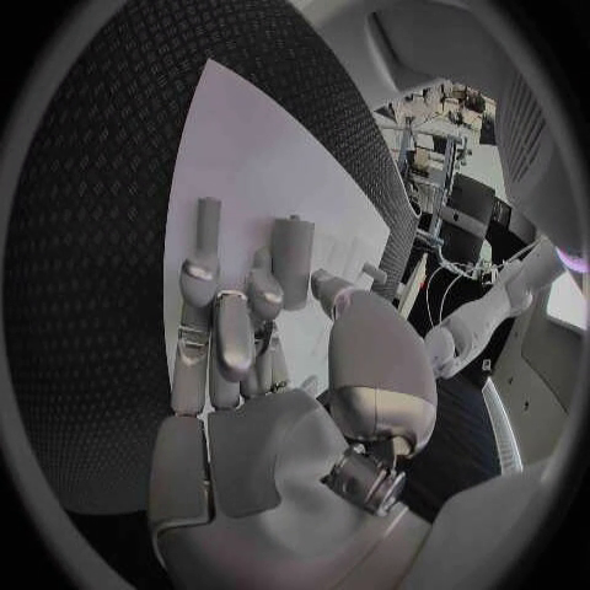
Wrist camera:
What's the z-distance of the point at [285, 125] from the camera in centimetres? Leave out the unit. 10.6
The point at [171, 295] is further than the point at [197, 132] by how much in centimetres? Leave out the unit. 2.7
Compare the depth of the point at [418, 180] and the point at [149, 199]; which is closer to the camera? point at [149, 199]
